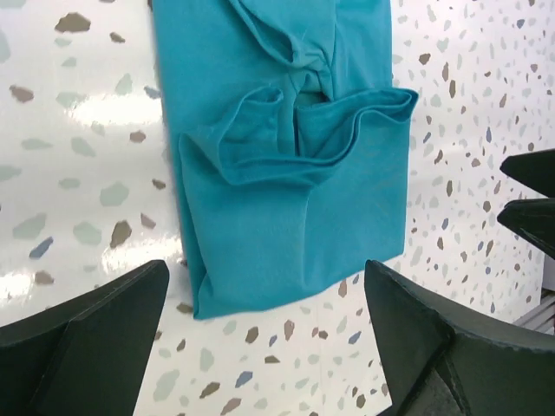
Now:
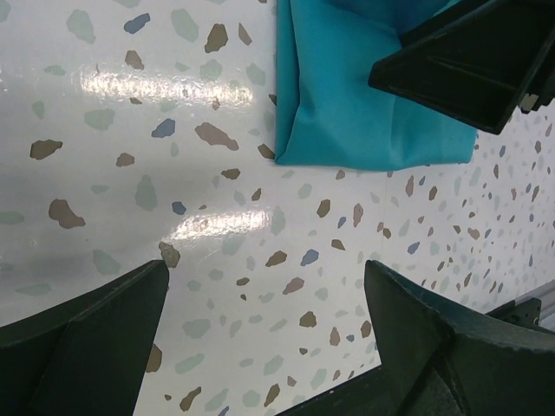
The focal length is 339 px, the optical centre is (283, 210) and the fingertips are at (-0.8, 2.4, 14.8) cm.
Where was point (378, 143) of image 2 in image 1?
[289, 285]
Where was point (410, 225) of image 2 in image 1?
[348, 320]
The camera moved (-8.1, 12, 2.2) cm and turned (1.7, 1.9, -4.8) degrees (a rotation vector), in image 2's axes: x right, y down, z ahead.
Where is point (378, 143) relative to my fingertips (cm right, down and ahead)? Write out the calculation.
Match in image 1: (289, 285)
Lens distortion: small
Corrected for the turn = (289, 285) rotated by (-1.7, -1.9, 4.8) degrees = (271, 295)
Disparity in y = 295 - 143 = 152 px
Pixels from centre = 295 - 210 = 85 px
Depth = (focal length × move down - pixels from centre × move ahead) / disparity = (339 × 12 - 85 × 2.2) / 152 = (4068 - 187) / 152 = 3881 / 152 = 25.5 cm
Right of the camera = (x - centre x) × depth / focal length = (378 - 283) × 25.5 / 339 = 7.1 cm
Down from the camera = (y - centre y) × depth / focal length = (143 - 210) × 25.5 / 339 = -5.0 cm
From the fingertips = (right, down, depth) - fingertips = (7.1, -5.0, 25.5) - (-0.8, 2.4, 14.8) = (7.9, -7.4, 10.7) cm
Between the fingers? no
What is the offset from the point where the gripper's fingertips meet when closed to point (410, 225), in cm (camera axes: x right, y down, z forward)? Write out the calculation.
Match in image 1: (348, 320)
Lens distortion: small
Corrected for the turn = (348, 320) rotated by (-1.7, -1.9, 4.8) degrees = (327, 335)
Disparity in y = 335 - 225 = 110 px
Pixels from centre = 335 - 210 = 125 px
Depth = (focal length × move down - pixels from centre × move ahead) / disparity = (339 × 12 - 125 × 2.2) / 110 = (4068 - 275) / 110 = 3793 / 110 = 34.5 cm
Right of the camera = (x - centre x) × depth / focal length = (410 - 283) × 34.5 / 339 = 12.9 cm
Down from the camera = (y - centre y) × depth / focal length = (225 - 210) × 34.5 / 339 = 1.5 cm
From the fingertips = (right, down, depth) - fingertips = (12.9, 1.5, 34.5) - (-0.8, 2.4, 14.8) = (13.7, -0.9, 19.7) cm
Between the fingers? no
